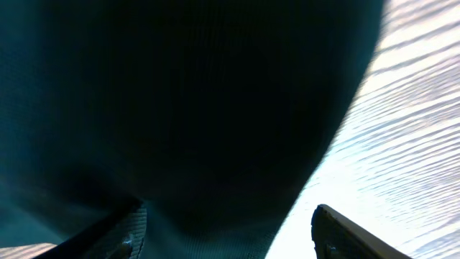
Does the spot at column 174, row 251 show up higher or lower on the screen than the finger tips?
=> The spot at column 174, row 251 is lower in the image.
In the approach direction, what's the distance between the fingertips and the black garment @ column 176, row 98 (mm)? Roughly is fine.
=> That'd be 31 millimeters.
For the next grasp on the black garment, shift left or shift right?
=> Hmm, left.
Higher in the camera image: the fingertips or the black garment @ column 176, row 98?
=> In the camera image, the black garment @ column 176, row 98 appears higher than the fingertips.
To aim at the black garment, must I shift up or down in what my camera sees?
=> Head up to aim at the black garment.
